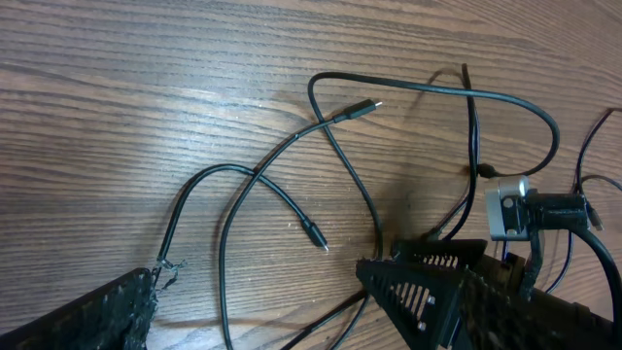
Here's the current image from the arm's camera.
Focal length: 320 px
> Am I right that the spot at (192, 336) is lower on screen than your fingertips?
Yes.
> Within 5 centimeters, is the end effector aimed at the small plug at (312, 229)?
No
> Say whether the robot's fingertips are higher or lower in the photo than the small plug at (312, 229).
Lower.
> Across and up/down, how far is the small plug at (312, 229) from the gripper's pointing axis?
0.001 meters to the right; 0.081 meters down.
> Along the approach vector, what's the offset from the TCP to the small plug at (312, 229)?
Approx. 0.141 meters.
